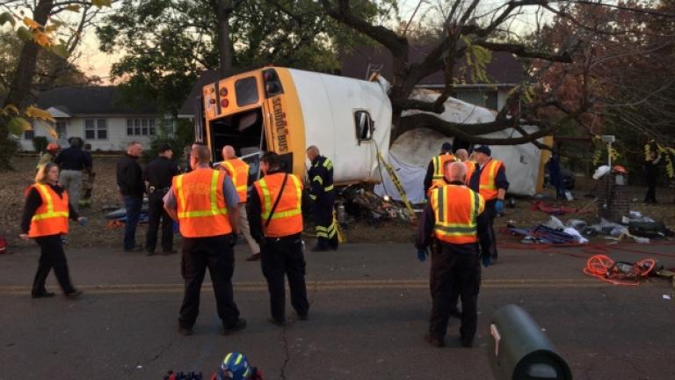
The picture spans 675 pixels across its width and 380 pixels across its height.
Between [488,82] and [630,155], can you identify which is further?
[630,155]

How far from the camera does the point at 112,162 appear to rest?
32.8 m

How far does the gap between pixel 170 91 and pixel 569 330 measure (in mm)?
25040

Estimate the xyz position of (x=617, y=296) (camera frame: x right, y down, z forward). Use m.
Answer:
(3.17, 1.21, 6.41)

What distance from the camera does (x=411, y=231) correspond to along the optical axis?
421 inches

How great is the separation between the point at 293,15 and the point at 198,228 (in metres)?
15.0

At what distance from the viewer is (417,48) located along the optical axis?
14828 millimetres

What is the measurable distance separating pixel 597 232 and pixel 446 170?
6790 mm

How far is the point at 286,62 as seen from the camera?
23.1 meters

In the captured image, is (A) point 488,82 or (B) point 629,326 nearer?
(B) point 629,326

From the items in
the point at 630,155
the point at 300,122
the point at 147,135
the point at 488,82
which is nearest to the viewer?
the point at 300,122

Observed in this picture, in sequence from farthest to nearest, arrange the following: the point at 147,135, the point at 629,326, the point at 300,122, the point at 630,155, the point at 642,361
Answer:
the point at 147,135
the point at 630,155
the point at 300,122
the point at 629,326
the point at 642,361

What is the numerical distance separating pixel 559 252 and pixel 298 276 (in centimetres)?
521

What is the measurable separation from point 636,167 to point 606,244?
15.1 metres

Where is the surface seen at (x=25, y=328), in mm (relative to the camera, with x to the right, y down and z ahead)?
(-2965, 1317, 5387)

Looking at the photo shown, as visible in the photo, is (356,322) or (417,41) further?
(417,41)

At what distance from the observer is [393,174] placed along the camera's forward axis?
1175cm

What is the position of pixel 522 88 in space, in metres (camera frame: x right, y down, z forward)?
(4.20, -2.30, 12.85)

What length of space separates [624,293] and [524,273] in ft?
4.27

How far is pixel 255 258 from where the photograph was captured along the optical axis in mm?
8383

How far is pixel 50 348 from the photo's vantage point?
16.0 ft

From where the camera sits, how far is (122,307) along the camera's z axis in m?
6.08

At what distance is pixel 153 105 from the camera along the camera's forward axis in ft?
122
